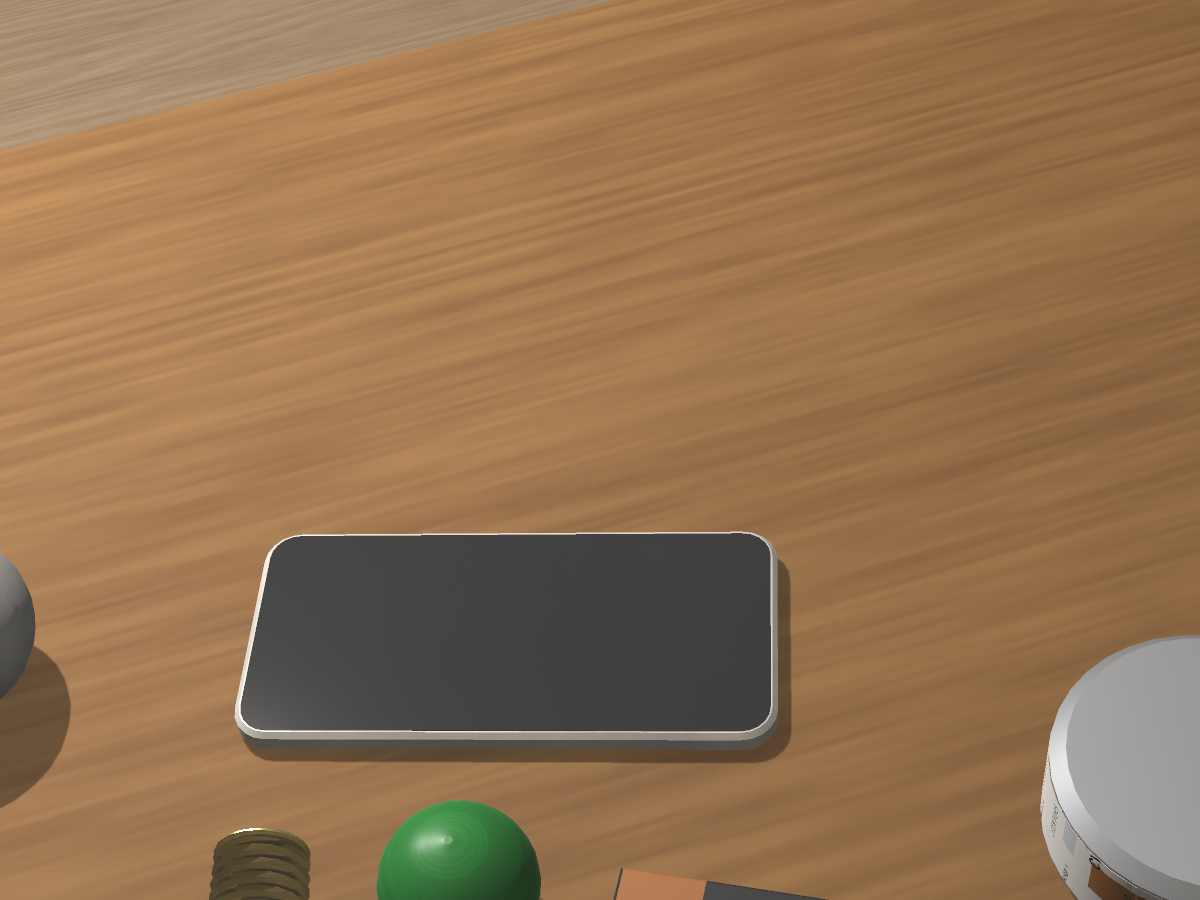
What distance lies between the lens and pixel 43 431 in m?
0.697

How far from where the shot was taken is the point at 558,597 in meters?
0.624

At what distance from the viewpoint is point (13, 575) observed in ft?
1.986

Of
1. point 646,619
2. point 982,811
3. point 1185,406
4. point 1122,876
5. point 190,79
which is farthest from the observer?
point 190,79

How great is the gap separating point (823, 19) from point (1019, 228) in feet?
0.456

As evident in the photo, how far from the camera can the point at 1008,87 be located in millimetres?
779

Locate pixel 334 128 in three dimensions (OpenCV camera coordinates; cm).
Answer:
(-10.1, -12.2, 79.3)

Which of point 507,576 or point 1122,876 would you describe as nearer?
point 1122,876

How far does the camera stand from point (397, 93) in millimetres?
804

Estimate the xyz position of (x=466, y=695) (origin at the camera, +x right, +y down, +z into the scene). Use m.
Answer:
(-0.038, 0.071, 0.602)

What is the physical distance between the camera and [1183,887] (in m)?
0.516

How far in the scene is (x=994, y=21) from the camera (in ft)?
2.645

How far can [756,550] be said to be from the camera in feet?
2.067

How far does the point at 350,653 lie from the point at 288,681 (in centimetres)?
2.0

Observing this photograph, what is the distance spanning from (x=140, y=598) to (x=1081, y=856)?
29.4cm

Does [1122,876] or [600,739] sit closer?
[1122,876]

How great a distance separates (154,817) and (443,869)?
0.109 m
